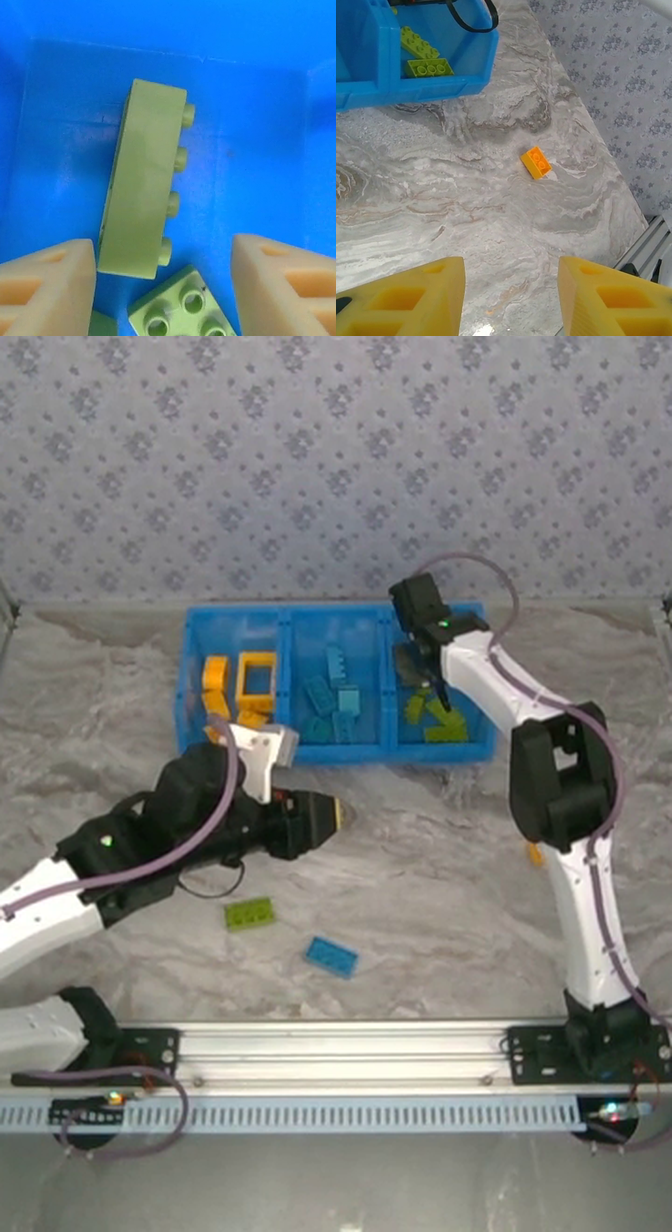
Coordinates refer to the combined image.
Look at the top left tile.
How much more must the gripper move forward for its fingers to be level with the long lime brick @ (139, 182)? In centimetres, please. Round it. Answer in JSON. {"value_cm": 3}
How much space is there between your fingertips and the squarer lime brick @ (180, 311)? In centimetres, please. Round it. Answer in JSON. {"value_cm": 6}
